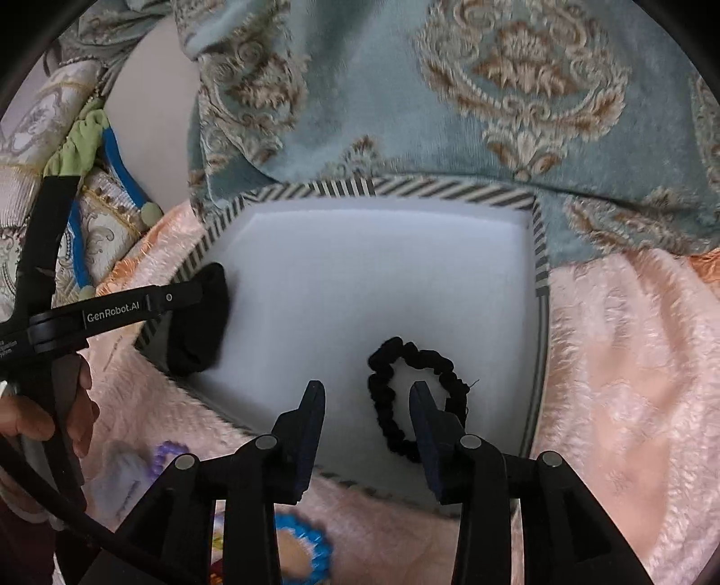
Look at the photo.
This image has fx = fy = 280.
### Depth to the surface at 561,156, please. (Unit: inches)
6.8 inches.

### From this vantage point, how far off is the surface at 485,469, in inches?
2.5 inches.

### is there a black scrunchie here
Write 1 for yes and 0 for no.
1

